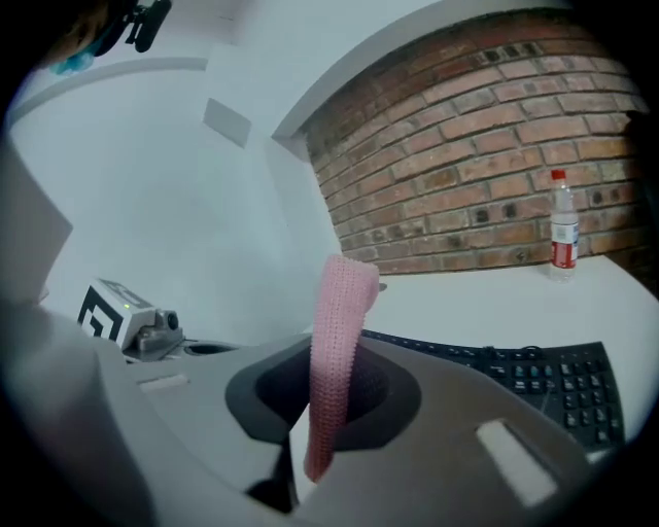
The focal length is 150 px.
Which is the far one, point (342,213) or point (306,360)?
Point (342,213).

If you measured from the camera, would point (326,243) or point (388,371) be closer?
Point (388,371).

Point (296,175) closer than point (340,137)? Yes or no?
No.

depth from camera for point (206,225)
0.47 m.

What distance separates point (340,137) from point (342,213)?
0.29 m.

